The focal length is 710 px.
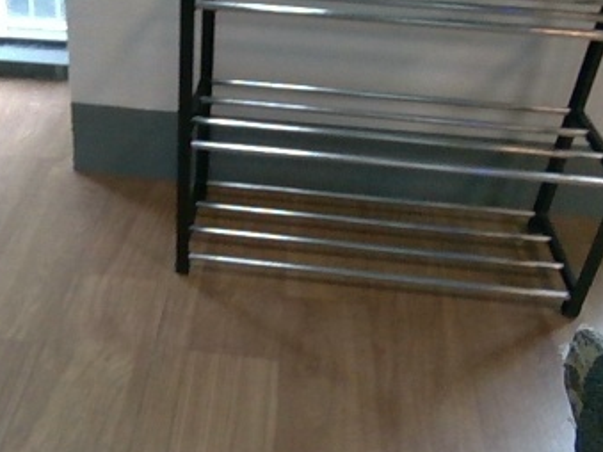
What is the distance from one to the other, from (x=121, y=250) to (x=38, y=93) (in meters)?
0.56

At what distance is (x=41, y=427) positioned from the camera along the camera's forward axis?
2.286 ft

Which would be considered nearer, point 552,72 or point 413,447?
point 413,447

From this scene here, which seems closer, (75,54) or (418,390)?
(418,390)

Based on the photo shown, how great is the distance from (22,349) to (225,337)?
231 millimetres

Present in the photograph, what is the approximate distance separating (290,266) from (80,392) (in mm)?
312

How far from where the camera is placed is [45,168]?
1.11 m

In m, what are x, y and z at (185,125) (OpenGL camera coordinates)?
(-0.135, 0.118, -0.819)

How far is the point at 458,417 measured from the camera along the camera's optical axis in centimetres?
77.2

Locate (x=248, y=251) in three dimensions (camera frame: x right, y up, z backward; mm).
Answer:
(-72, -34, -952)

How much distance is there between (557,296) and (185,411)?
19.18 inches

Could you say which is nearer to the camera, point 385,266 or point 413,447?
point 413,447

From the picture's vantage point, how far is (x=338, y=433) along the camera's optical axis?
29.02 inches

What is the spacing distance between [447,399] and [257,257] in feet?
0.99

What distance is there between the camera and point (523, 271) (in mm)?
977

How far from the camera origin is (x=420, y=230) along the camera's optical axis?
1.03 metres

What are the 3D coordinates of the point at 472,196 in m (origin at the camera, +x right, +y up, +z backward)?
(0.249, 0.044, -1.089)

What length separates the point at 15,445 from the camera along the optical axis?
2.217 feet

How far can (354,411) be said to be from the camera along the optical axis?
2.494 feet

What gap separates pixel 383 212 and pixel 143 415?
487 millimetres

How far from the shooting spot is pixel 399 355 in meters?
0.83
